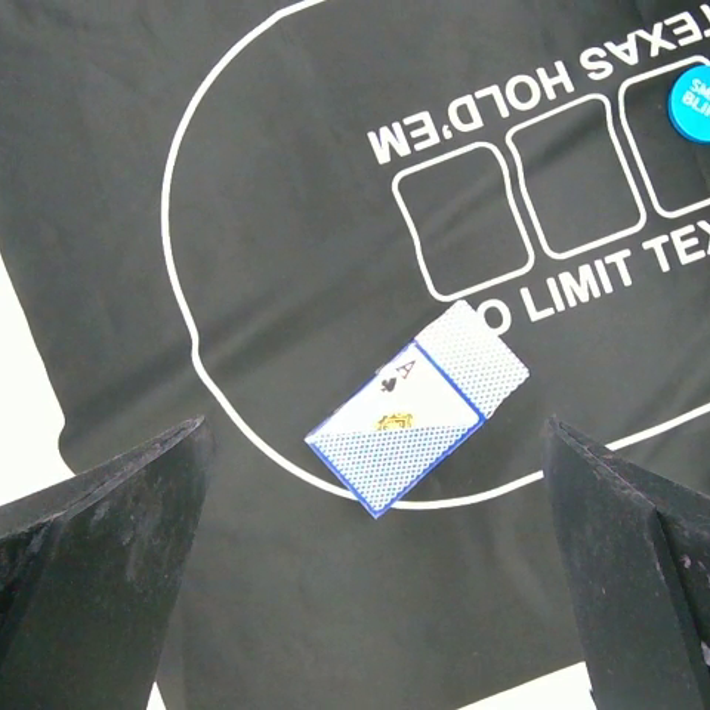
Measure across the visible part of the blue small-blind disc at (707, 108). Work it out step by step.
Actual size ≈ 5.0 cm
Edges: (707, 67), (707, 142)
Size in pixels = 142 − 67 = 75 px
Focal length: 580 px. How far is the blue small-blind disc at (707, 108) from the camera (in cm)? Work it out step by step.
Distance = focal length × actual size / size in pixels = 580 × 5.0 / 75 = 38.7 cm
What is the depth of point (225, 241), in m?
0.370
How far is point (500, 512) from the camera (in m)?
0.372
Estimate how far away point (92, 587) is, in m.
0.094
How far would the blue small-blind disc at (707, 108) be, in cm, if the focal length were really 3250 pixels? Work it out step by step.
Distance = focal length × actual size / size in pixels = 3250 × 5.0 / 75 = 216.7 cm
